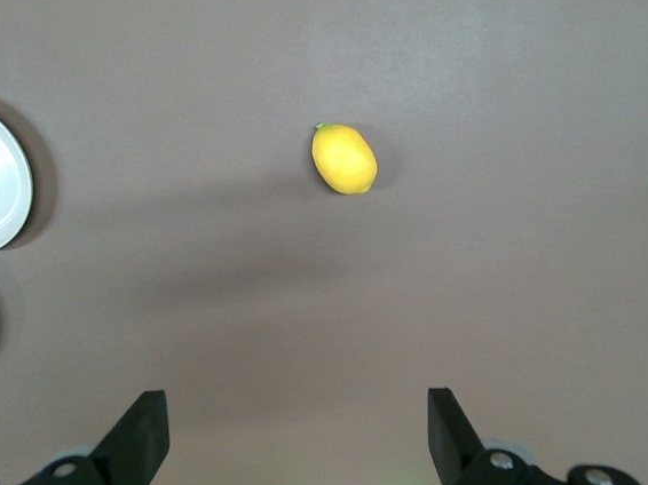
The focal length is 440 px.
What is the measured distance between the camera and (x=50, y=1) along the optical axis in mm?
495

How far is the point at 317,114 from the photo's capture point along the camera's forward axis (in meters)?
0.52

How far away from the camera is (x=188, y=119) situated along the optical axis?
0.53 meters

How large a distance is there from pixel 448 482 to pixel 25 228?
617 mm

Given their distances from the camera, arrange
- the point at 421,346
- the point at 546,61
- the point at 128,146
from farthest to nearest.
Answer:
the point at 421,346 → the point at 128,146 → the point at 546,61

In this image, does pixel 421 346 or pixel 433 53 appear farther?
pixel 421 346

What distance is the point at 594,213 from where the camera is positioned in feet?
1.79

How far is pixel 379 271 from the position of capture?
0.57m

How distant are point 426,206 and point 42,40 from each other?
0.49 meters

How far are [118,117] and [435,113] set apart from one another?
378 millimetres

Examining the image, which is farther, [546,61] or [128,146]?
[128,146]

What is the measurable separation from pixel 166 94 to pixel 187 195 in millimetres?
121

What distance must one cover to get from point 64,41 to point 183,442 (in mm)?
550

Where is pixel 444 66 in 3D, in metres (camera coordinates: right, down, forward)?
(0.139, -0.203, 0.503)

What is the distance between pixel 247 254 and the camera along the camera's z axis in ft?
1.87

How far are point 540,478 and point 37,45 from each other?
24.64 inches

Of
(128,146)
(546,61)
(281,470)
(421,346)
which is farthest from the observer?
(281,470)

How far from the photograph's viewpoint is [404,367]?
23.91 inches

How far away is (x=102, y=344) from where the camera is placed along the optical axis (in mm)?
610

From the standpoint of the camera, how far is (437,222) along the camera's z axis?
553 millimetres

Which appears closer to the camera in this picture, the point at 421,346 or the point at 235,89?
the point at 235,89

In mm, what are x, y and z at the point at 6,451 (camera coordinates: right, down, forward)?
(-469, 309, 660)

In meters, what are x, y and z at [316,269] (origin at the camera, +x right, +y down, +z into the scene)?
(-0.010, 0.035, 0.573)
